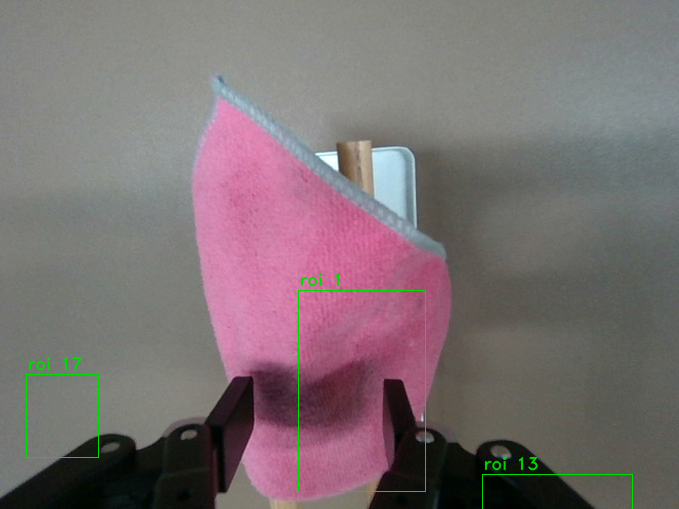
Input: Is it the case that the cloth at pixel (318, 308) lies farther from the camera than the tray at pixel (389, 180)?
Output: No.
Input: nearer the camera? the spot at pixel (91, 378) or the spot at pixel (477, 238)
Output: spot at pixel (477, 238)
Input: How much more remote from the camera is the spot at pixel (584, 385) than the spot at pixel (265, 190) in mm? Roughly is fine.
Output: 139
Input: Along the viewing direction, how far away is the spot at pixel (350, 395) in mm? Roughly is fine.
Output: 164
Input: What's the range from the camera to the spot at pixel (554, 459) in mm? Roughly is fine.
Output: 294
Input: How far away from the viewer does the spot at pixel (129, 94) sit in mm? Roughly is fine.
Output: 278
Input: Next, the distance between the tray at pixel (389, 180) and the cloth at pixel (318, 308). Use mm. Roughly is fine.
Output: 139
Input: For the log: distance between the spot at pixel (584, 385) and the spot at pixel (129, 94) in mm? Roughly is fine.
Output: 368
